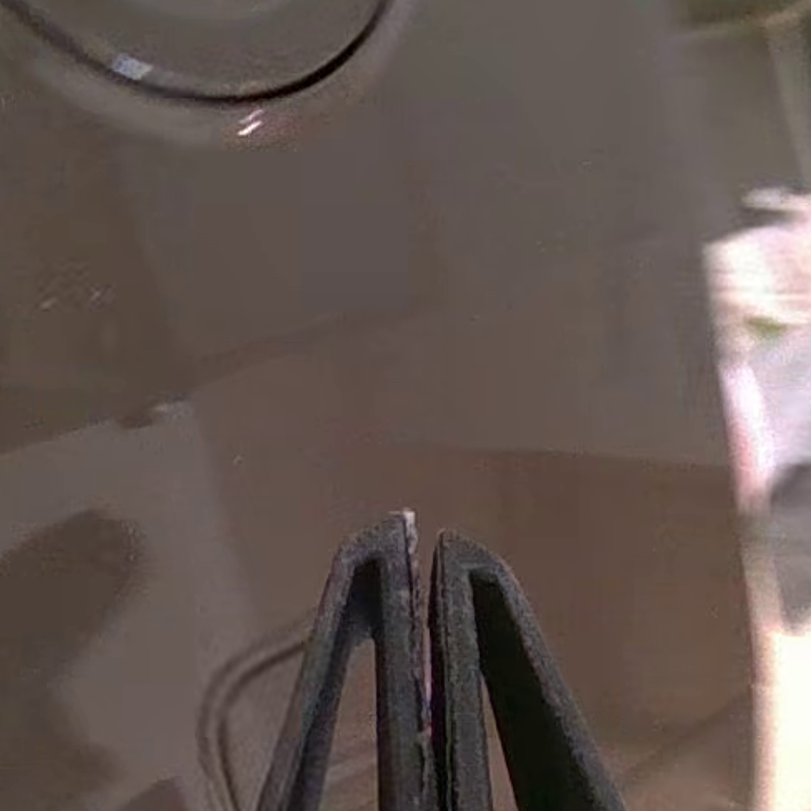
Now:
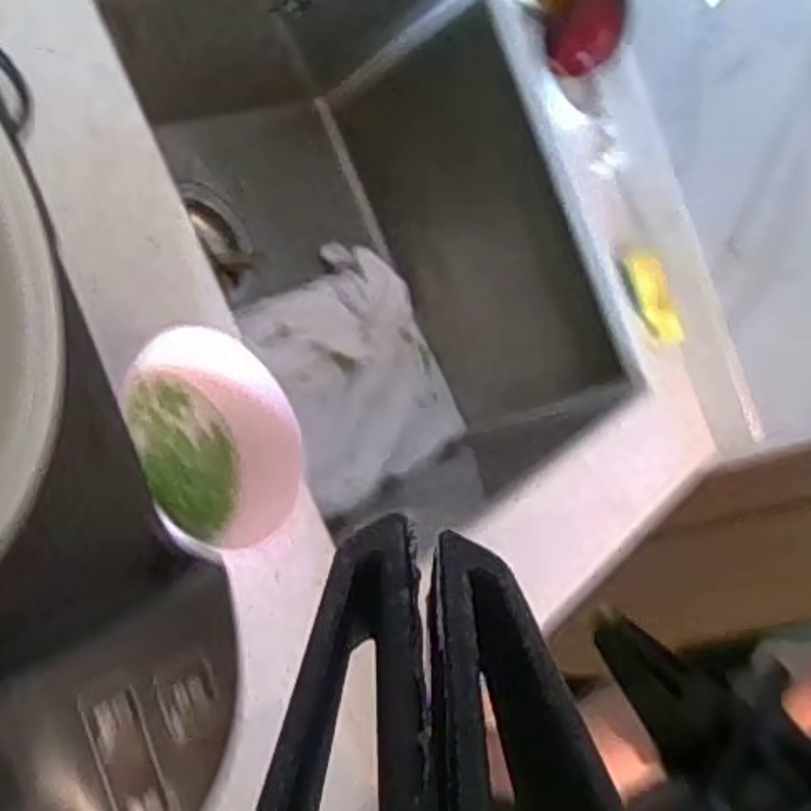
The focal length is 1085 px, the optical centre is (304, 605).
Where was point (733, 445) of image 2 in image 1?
out of view
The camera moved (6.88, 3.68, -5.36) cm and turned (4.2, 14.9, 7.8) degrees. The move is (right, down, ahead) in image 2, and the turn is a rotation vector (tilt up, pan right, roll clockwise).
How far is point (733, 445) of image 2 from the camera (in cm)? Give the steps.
Match in image 1: out of view, so can't triangulate
Estimated depth ~ 108.5 cm
